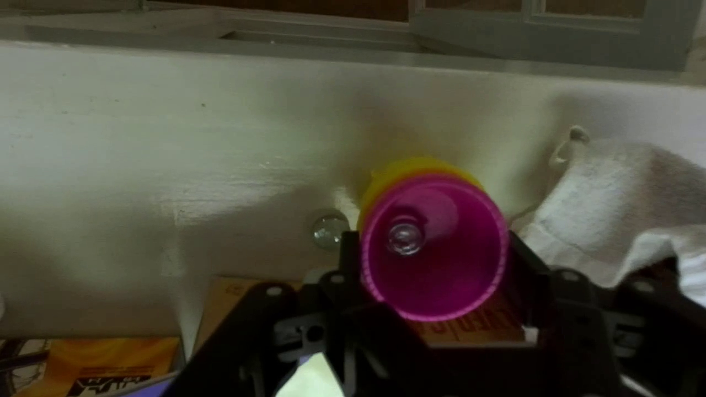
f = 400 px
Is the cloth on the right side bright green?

no, it is whitish

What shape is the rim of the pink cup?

round

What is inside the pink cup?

a clear, round glass-like object

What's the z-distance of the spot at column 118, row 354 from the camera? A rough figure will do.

0.21 meters

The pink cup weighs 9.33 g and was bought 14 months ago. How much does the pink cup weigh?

9.33 g

